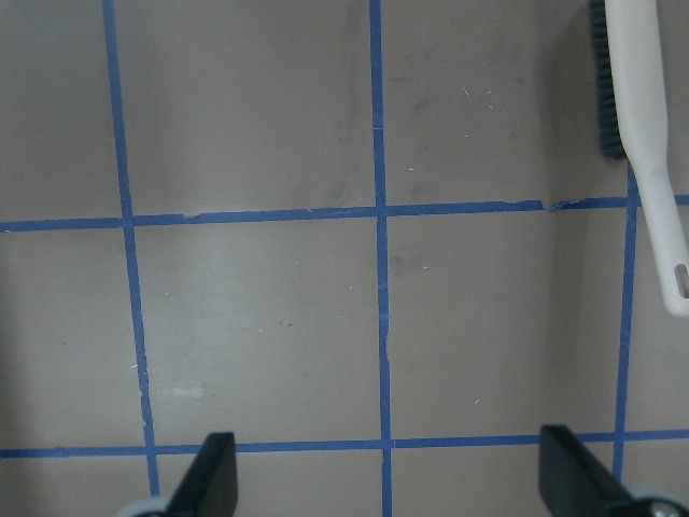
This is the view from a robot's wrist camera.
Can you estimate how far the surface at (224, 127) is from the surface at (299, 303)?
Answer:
Roughly 0.181 meters
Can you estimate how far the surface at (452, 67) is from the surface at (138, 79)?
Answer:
Roughly 0.287 meters
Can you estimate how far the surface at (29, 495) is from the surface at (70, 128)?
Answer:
Roughly 0.389 meters
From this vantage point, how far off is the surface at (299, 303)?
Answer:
Roughly 0.490 meters
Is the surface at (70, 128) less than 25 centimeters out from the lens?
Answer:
Nope
